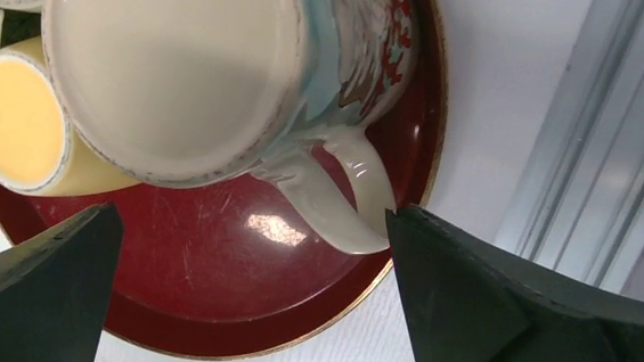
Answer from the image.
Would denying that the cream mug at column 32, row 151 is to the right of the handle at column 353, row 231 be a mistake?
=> no
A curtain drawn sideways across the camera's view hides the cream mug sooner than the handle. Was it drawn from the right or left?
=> left
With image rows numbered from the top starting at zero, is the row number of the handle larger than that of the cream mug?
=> yes
